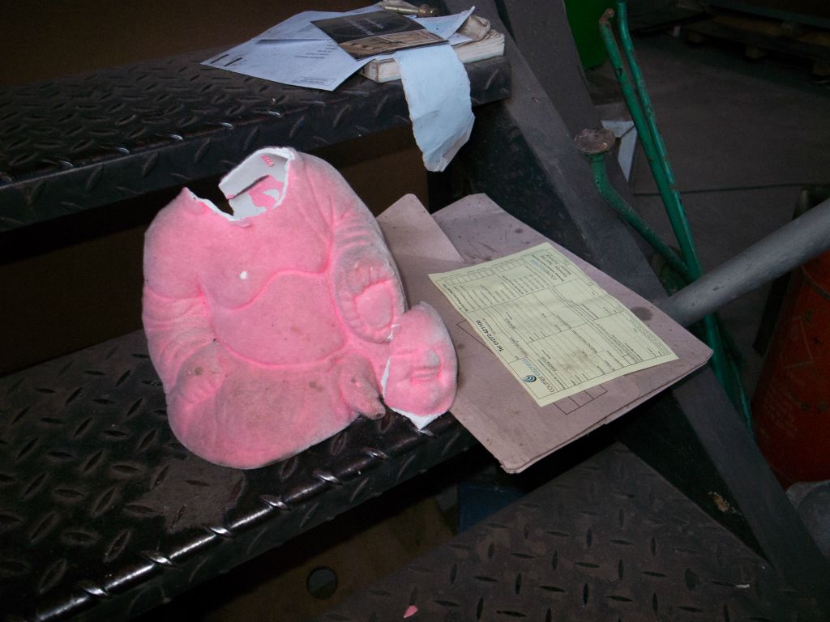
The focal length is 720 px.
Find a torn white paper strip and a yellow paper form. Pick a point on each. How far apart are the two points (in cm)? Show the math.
Torn white paper strip: pixel (438, 101), depth ≈ 71.1 cm
Yellow paper form: pixel (550, 322), depth ≈ 69.8 cm
Gap in the image plane ≈ 24.6 cm
Depth gap = 71.1 - 69.8 = 1.3 cm
Distance = √(gap in the image plane² + depth gap²) = √(24.6² + 1.3²) = 24.6 cm
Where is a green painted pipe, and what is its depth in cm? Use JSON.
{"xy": [665, 182], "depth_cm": 101.7}
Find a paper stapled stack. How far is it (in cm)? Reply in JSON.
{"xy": [524, 339], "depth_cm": 68.0}
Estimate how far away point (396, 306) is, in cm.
59.2
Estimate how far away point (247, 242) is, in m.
0.567
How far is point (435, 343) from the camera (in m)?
0.591
